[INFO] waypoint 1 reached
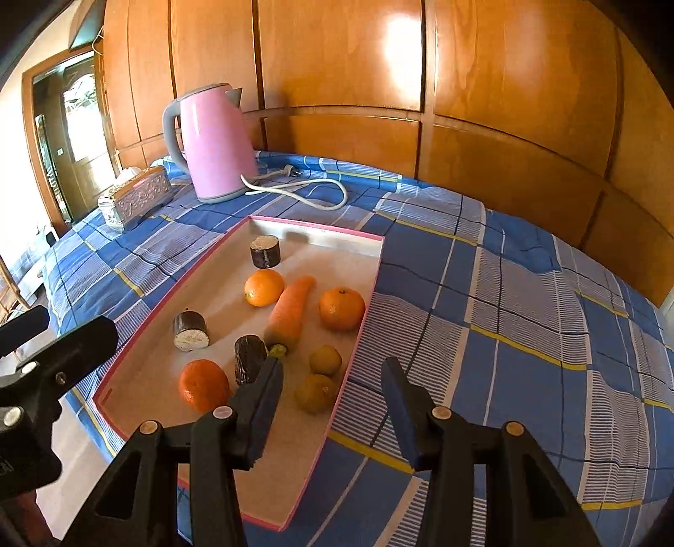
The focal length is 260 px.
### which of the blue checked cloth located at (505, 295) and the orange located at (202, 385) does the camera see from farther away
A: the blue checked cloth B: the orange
A: the blue checked cloth

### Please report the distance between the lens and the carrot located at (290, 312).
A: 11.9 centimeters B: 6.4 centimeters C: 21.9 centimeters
C: 21.9 centimeters

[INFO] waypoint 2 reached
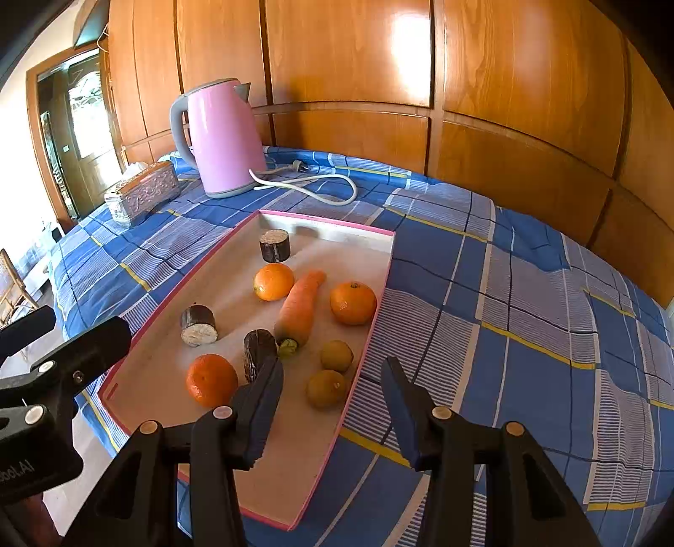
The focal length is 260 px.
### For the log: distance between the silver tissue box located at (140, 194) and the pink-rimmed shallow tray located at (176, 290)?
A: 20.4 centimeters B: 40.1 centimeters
B: 40.1 centimeters

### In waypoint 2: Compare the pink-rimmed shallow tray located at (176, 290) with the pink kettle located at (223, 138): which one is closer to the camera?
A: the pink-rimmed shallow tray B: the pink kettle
A: the pink-rimmed shallow tray

